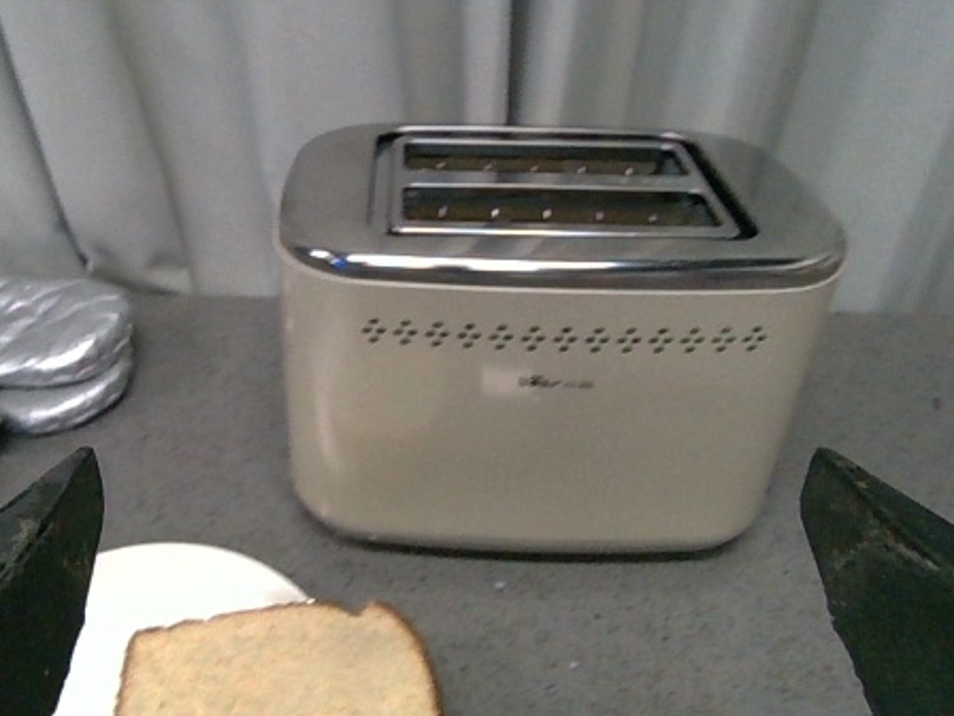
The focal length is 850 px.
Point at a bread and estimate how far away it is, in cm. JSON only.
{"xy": [288, 691], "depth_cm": 34.9}
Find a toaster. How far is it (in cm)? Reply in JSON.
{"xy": [548, 329], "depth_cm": 34.9}
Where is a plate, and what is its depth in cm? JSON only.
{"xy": [145, 584], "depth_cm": 41.2}
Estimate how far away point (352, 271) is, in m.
0.344
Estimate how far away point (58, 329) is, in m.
0.535
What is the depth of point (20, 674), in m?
0.080
